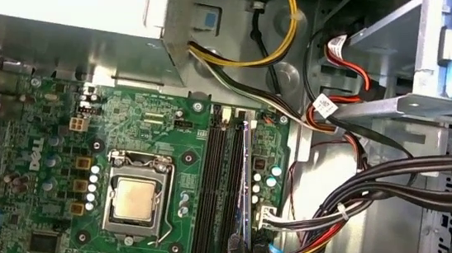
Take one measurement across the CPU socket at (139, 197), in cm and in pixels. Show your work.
True size ≈ 7.0 cm
Edge pixels: (135, 241), (143, 154)
Size in the image = √((143 - 135)² + (241 - 154)²) = 87 px
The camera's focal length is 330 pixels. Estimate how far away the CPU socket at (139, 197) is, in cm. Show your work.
Depth = focal length × true size / size in the image = 330 × 7.0 / 87 = 26.6 cm
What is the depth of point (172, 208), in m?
0.268
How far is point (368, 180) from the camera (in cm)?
22.1
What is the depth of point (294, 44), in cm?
29.1
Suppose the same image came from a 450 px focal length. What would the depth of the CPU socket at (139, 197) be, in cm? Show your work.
Depth = focal length × true size / size in the image = 450 × 7.0 / 87 = 36.2 cm
